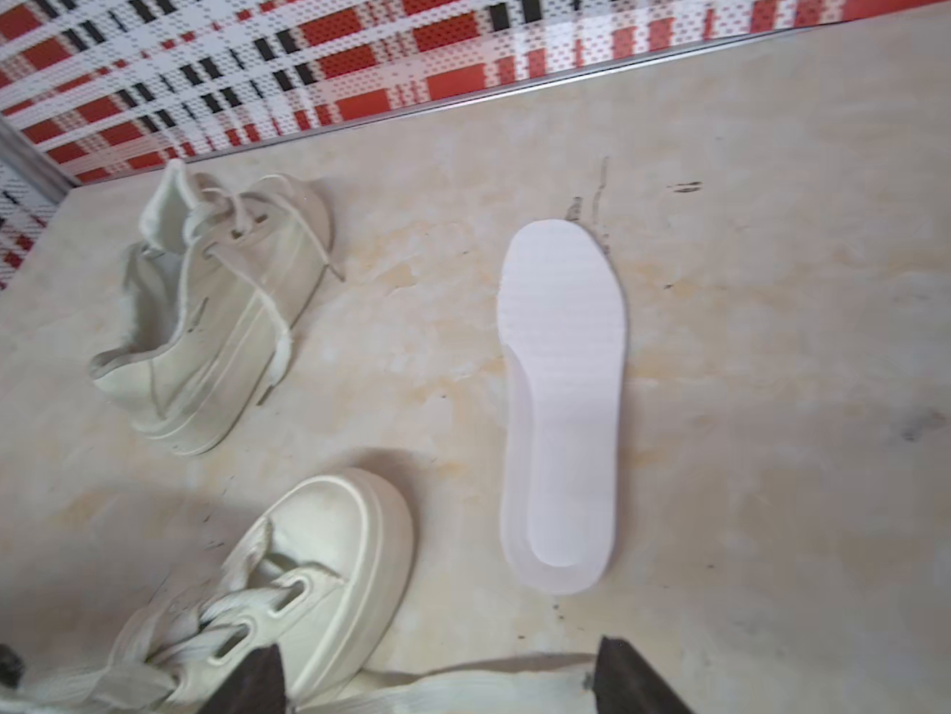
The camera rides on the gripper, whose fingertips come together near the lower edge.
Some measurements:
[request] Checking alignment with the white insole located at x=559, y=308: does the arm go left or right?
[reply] Right
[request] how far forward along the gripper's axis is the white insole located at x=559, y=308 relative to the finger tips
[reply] About 0.257 m
